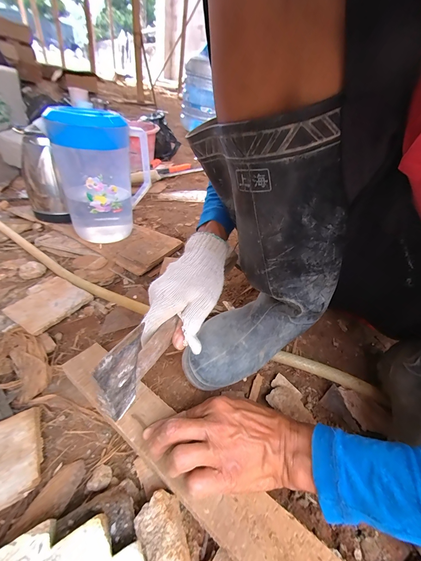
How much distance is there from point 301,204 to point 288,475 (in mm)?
248

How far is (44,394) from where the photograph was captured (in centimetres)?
33.3

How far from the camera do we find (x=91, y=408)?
1.080 feet

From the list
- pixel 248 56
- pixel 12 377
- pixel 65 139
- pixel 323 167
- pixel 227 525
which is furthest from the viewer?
pixel 65 139

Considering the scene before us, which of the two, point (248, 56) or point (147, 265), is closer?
point (248, 56)

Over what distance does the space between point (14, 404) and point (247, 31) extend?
45.5cm

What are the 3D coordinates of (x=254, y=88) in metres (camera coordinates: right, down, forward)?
(0.030, -0.131, 0.164)

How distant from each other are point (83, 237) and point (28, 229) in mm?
187

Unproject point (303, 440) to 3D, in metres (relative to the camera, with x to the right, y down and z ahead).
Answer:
(0.091, 0.156, 0.235)

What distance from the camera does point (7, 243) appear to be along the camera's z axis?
1.942 feet

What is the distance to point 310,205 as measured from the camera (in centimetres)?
20.9

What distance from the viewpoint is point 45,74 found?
192.6 centimetres

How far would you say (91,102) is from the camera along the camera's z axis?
3.486ft

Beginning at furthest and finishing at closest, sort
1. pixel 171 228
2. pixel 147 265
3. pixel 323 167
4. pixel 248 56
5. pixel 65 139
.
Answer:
pixel 171 228 → pixel 147 265 → pixel 65 139 → pixel 323 167 → pixel 248 56

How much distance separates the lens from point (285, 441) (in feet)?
0.779

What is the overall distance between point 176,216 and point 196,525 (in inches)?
26.82

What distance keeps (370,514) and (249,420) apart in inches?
4.29

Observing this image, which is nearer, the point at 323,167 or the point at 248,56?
the point at 248,56

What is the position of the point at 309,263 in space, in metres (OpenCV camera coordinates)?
(0.106, -0.018, 0.259)

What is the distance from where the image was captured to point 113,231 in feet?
2.103

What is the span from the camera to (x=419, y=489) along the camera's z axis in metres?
0.170

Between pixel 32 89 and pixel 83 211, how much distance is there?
1.913 meters
